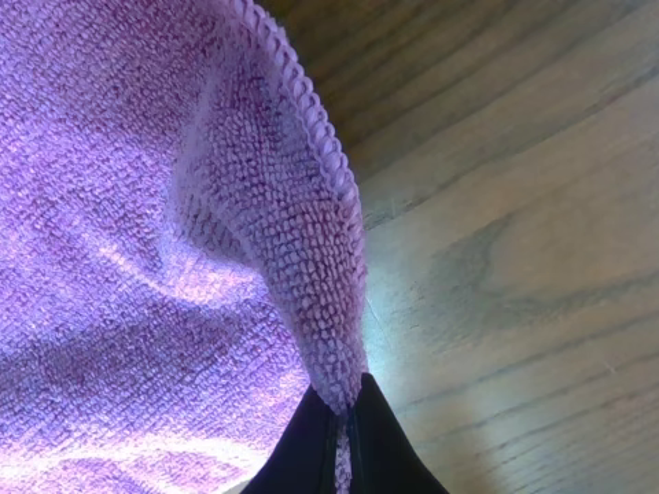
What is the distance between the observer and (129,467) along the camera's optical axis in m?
0.148

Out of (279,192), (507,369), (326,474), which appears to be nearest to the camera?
(326,474)

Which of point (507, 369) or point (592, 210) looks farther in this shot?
point (507, 369)

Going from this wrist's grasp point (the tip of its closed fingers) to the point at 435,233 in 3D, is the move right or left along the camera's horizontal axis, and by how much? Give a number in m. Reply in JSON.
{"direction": "right", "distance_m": 0.029}

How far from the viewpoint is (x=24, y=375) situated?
0.418ft

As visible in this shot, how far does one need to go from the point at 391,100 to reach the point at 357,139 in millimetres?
12

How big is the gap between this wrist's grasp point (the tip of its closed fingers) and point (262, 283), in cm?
3.8

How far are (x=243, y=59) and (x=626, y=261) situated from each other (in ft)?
0.405

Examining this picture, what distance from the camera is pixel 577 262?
5.21 inches

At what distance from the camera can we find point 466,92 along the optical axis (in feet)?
0.356

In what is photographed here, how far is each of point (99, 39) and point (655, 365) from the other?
19.4 cm

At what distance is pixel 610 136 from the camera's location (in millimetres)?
115

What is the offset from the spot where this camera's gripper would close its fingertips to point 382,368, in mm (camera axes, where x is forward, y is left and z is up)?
(51, -16, -6)

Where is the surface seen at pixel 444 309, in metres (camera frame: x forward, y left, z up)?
(0.137, -0.035, -0.019)

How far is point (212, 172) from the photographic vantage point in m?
0.102

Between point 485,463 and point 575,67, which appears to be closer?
point 575,67

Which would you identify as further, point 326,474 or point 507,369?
point 507,369

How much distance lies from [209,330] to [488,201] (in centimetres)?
8.5

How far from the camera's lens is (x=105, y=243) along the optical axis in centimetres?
11.3

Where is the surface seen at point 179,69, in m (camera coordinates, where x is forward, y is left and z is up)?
(0.100, 0.034, 0.040)

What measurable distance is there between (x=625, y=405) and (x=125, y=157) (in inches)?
7.27

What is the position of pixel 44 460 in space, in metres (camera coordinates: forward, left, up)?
(0.139, 0.089, -0.067)

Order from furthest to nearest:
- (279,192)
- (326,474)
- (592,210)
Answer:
1. (592,210)
2. (279,192)
3. (326,474)

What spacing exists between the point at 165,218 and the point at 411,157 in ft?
0.210

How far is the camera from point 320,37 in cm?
10.1

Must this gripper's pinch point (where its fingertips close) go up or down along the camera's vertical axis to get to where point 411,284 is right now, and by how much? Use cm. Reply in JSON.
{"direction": "up", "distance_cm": 2.3}

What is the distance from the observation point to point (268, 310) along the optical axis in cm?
12.2
